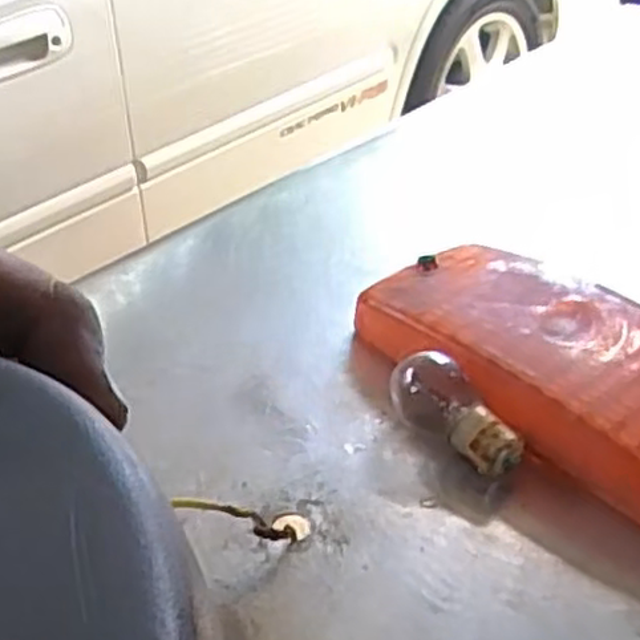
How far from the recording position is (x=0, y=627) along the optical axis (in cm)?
10.4

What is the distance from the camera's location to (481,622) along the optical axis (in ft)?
0.70

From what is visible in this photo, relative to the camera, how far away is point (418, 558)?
8.98 inches

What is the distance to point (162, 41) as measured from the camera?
1790mm

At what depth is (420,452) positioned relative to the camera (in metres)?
0.27

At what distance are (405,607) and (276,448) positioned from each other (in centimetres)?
6.9

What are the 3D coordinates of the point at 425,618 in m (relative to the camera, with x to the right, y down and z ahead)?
(0.026, 0.074, 0.213)

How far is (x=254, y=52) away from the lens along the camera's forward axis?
7.038ft

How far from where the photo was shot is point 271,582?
0.22 meters

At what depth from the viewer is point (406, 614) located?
0.21 metres

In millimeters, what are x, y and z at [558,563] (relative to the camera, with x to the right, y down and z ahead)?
(62, 64, 229)

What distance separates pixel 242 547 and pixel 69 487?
11.3 centimetres

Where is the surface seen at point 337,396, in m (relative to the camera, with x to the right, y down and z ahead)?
(0.006, 0.025, 0.285)

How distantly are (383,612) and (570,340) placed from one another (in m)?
0.11

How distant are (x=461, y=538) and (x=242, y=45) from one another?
200.6 centimetres

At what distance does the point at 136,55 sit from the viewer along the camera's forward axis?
74.23 inches
